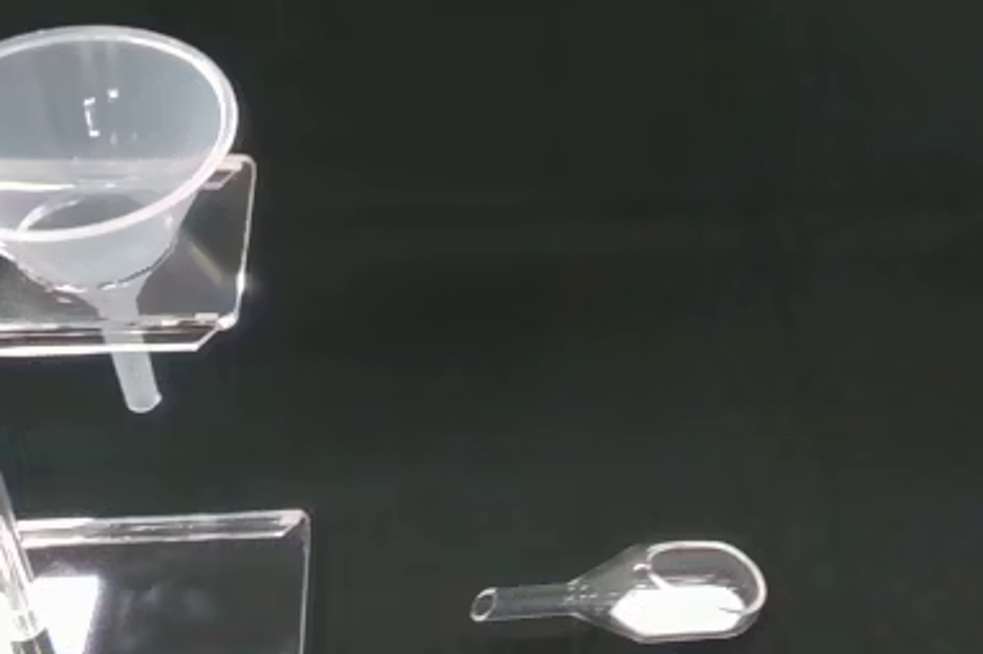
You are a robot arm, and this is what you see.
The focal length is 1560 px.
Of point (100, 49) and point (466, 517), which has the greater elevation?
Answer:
Point (100, 49).
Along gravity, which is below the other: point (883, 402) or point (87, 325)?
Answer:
Point (883, 402).
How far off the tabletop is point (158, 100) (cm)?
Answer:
21.5cm.
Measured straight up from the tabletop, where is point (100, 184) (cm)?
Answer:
19.7cm.
